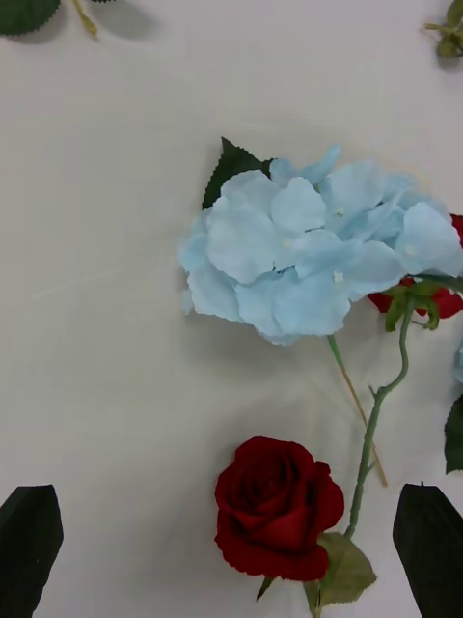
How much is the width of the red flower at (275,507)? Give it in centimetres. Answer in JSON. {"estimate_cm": 7.4}
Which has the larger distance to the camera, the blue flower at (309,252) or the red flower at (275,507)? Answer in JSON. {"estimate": "red flower"}
